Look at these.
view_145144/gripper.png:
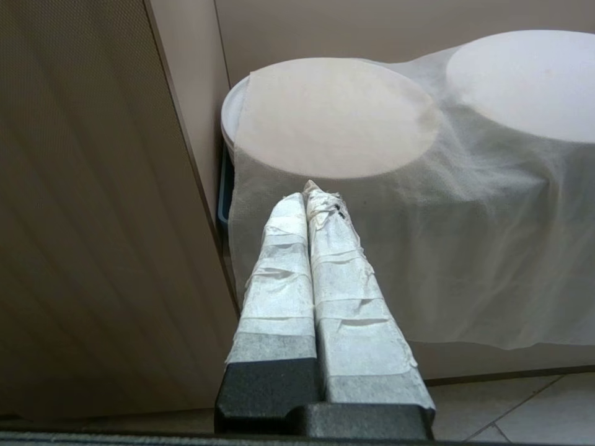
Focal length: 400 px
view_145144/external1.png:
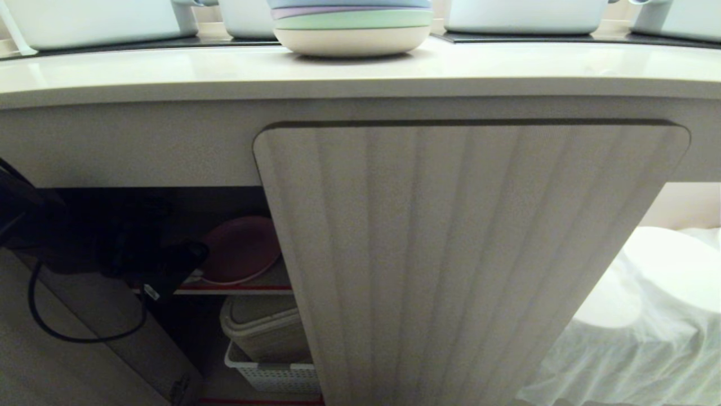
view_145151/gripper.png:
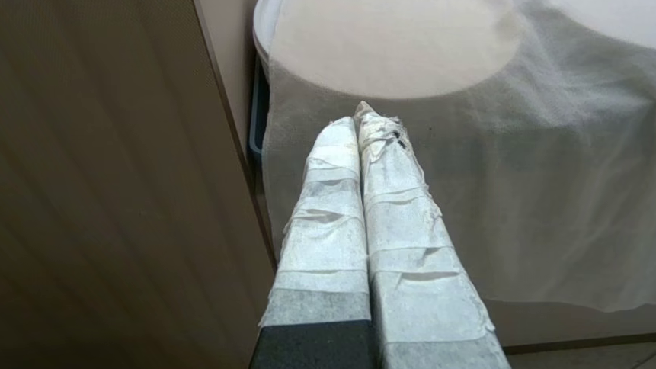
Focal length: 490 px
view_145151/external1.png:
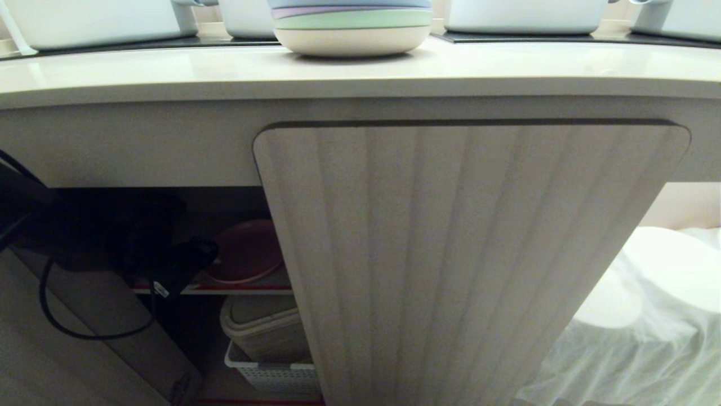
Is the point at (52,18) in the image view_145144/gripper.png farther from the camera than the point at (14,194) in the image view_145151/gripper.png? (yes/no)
no
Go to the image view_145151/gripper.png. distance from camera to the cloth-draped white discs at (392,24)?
40.4 cm
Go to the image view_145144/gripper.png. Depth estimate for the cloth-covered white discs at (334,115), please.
41.7 cm
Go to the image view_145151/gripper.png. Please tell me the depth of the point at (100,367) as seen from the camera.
74.3 cm
